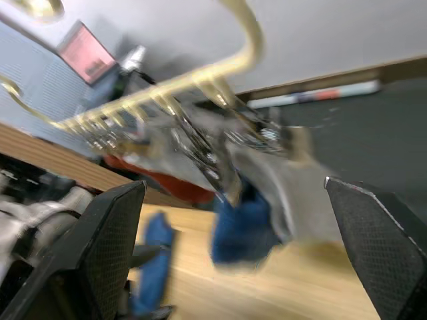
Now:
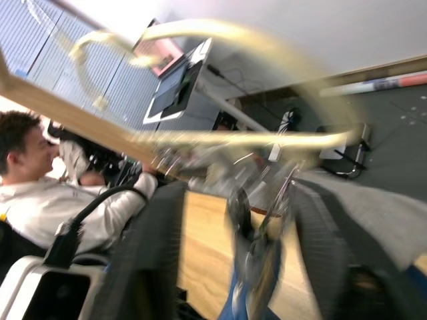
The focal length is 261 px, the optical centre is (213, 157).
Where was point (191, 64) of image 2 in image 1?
[122, 69]
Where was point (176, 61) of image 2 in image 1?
[106, 66]
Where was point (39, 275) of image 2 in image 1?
out of view
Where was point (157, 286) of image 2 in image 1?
on the gripper
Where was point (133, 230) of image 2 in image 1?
on the gripper
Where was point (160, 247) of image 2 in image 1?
on the gripper
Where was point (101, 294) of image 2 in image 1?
on the gripper
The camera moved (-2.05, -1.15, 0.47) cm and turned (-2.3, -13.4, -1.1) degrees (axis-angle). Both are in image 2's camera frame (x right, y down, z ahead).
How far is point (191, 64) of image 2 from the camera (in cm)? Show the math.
Same point in image 1: (122, 69)
Lens distortion: small
With the camera's turn undone = (122, 69) rotated by (2.3, 13.4, 1.1) degrees = (187, 61)
Disparity in x = 187 - 191 = -4 px, too small to triangulate
Depth by eye: about 120.1 cm
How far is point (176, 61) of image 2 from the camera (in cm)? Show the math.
Same point in image 1: (106, 66)
Lens distortion: small
With the camera's turn undone = (106, 66) rotated by (2.3, 13.4, 1.1) degrees = (173, 59)
Disparity in x = 173 - 176 = -3 px, too small to triangulate
Depth by eye: about 132.0 cm
